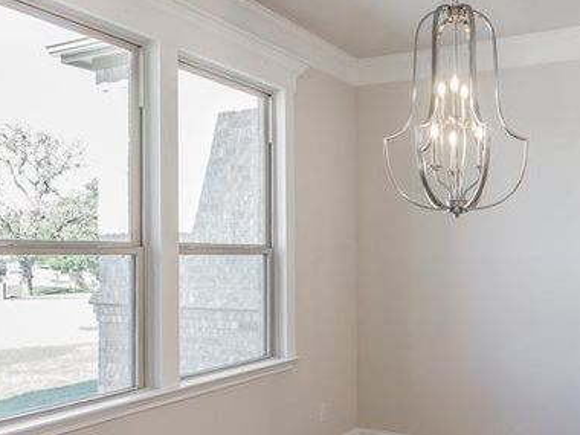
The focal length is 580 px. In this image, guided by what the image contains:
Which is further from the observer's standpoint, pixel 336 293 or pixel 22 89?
pixel 336 293

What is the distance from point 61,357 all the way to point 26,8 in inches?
56.0

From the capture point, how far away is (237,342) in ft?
11.7

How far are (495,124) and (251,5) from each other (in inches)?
65.3

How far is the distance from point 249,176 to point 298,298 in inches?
32.6

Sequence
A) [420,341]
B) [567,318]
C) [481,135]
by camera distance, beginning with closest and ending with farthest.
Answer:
[481,135]
[567,318]
[420,341]

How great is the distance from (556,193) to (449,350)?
51.5 inches

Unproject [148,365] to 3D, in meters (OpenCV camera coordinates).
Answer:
(-0.64, 0.73, 3.03)

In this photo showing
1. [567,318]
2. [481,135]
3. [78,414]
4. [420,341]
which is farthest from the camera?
[420,341]

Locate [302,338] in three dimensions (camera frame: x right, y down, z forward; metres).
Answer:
(0.12, 0.80, 3.86)

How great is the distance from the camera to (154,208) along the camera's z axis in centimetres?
306

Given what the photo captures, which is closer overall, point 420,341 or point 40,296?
point 40,296

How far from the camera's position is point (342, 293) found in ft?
14.0

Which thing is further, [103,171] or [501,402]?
[501,402]

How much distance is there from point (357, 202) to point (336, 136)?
1.67ft

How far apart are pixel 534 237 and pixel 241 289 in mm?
1875

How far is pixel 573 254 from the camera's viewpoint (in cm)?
337

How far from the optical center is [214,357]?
3.42 meters

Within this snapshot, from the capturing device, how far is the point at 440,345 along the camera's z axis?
392 centimetres

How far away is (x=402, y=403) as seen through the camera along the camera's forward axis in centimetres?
408

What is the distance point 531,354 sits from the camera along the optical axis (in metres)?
3.50

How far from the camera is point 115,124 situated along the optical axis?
3029mm

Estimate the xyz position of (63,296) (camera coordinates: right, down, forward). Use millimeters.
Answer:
(-902, 348, 2752)
